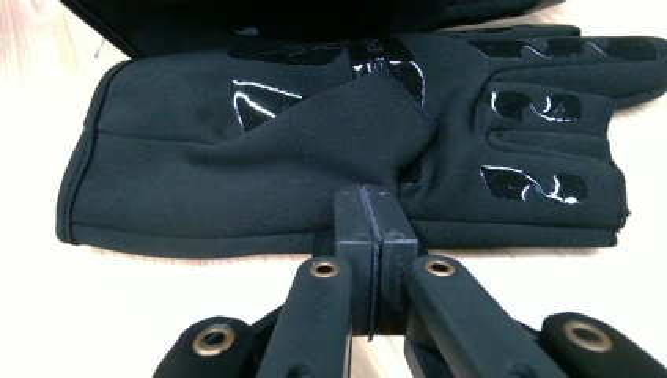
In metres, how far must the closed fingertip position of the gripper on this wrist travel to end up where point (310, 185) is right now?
0.018

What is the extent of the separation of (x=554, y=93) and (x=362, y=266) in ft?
0.392

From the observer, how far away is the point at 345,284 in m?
0.065

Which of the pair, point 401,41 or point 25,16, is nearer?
point 401,41

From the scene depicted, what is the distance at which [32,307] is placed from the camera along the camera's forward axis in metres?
0.120

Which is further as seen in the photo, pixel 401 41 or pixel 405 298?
pixel 401 41

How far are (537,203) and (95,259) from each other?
0.142 meters

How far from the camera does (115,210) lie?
0.347 ft

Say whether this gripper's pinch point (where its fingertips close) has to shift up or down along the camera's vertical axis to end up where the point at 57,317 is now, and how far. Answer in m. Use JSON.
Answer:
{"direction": "down", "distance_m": 0.038}

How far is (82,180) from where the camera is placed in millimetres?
111

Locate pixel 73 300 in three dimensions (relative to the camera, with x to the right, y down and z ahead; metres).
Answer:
(-0.093, 0.040, 0.121)

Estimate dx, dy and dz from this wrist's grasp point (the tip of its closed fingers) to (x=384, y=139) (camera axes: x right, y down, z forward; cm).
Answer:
(0.9, -2.4, 0.9)

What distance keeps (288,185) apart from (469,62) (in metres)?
0.099

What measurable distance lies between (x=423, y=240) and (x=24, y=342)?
138 mm

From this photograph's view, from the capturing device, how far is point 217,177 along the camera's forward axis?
0.373 ft

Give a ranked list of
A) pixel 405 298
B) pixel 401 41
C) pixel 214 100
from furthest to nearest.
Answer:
pixel 401 41
pixel 214 100
pixel 405 298

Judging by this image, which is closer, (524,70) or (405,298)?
(405,298)

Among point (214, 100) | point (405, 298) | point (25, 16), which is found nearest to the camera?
point (405, 298)

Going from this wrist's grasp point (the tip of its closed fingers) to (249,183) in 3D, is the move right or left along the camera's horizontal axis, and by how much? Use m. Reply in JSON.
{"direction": "left", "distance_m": 0.036}

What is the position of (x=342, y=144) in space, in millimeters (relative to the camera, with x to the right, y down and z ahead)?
(3, -15, 119)

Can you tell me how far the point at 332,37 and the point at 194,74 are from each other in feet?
0.234

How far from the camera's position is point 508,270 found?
10.6 centimetres

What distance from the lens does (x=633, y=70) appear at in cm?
14.5

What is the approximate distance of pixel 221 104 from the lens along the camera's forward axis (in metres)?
0.131

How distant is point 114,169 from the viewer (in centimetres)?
11.5

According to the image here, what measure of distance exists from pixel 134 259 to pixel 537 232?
12.8 centimetres

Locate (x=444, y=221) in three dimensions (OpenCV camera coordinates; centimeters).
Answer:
(3.6, 1.1, 11.1)
